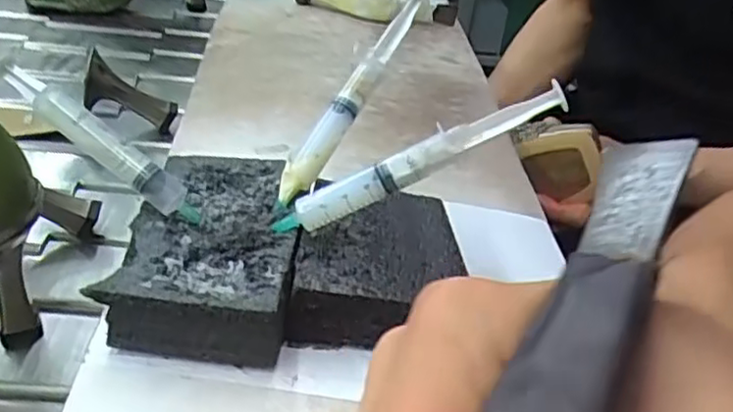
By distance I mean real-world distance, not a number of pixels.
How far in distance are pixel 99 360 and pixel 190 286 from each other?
5.1 centimetres

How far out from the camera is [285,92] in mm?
545

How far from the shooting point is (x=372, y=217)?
0.36 meters

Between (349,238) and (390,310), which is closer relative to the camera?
(390,310)

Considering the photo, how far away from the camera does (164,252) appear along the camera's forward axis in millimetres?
317

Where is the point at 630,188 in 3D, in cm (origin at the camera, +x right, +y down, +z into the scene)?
(6.3, -0.4, 16.8)

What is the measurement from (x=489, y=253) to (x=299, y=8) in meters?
0.39

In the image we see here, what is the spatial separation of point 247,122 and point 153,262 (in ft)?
0.70

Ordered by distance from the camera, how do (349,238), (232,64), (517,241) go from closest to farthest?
(349,238) < (517,241) < (232,64)

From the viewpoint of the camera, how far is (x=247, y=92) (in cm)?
53.8

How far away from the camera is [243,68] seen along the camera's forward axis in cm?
56.4

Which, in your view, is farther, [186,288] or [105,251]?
[105,251]

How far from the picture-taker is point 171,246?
1.052 feet

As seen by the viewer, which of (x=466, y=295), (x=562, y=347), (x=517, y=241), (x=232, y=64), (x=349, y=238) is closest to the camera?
(x=562, y=347)

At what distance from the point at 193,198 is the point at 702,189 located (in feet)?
1.58

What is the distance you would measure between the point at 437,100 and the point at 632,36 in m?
0.47

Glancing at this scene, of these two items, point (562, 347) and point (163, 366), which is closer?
point (562, 347)

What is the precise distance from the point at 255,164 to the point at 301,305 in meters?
0.11

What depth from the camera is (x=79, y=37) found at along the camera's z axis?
75.7 cm

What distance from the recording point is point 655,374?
133 mm

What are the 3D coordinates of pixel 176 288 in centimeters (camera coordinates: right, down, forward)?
(-8.2, 3.6, 29.6)

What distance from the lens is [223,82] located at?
0.54 meters

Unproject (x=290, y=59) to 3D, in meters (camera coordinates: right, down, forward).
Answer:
(-0.065, -0.126, 0.598)
